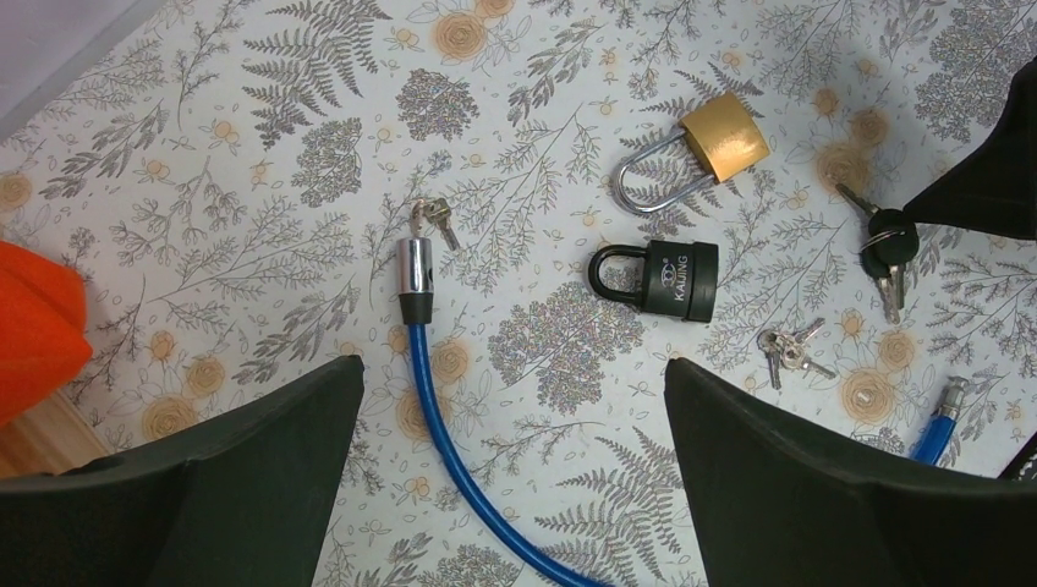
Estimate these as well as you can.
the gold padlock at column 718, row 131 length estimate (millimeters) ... 114
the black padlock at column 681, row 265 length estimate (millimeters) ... 88
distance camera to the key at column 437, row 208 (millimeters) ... 392
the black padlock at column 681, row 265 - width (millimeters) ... 51
